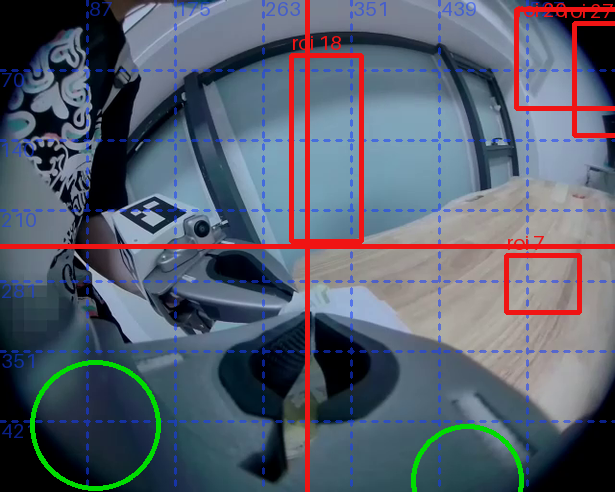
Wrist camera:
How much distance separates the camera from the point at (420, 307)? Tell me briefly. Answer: That's 15.5 cm.
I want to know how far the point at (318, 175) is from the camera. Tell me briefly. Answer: It's 70.5 cm away.
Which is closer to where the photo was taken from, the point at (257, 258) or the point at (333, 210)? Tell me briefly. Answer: The point at (257, 258) is the nearer one.
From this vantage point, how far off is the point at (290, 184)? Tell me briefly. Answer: About 71.1 cm from the camera.
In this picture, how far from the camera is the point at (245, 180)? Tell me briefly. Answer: 68.2 cm, roughly.
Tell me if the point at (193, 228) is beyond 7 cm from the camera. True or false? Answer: True.
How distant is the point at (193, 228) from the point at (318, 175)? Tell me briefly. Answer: Roughly 68.9 cm in a straight line.
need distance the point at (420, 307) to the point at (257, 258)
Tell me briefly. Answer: They're about 21.0 cm apart.
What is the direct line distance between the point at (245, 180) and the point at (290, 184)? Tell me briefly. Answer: About 23.7 cm, straight-line.
